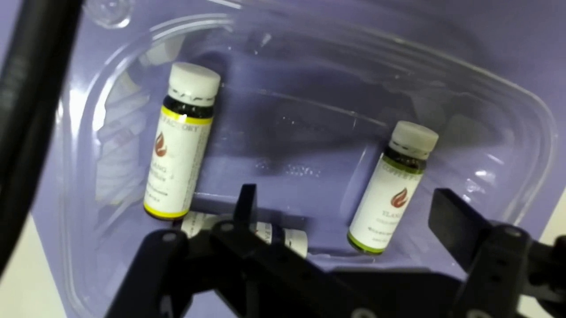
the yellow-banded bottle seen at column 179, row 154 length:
8 cm
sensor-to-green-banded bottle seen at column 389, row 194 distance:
18 cm
